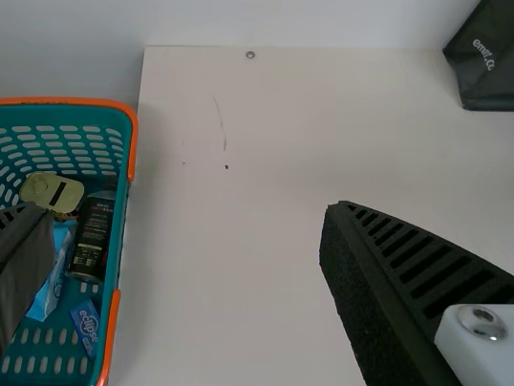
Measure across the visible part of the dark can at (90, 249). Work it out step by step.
Physical span: about 12.1 cm
Endpoints: (84, 280), (101, 197)
Apparent span = sqrt((101 - 84)^2 + (280 - 197)^2) = 85 px
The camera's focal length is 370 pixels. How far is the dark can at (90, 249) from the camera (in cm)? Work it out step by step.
Distance = focal length * physical span / apparent span = 370 * 12.1 / 85 = 52.7 cm
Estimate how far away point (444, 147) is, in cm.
51.6
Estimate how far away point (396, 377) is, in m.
0.070
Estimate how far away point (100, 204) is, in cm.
55.6
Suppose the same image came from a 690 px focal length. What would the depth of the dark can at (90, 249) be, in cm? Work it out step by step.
Distance = focal length * physical span / apparent span = 690 * 12.1 / 85 = 98.2 cm
